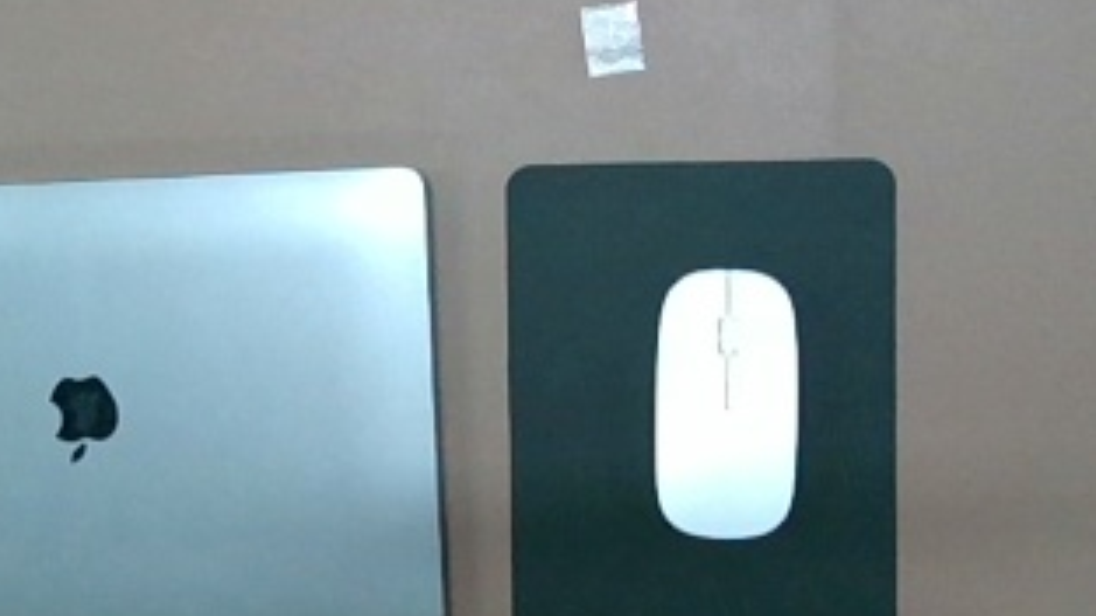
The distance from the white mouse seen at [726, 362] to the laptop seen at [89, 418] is 28 cm.
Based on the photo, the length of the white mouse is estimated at 11 cm.
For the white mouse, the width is 6 cm.
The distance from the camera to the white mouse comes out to 57 cm.
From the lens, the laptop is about 59 cm away.
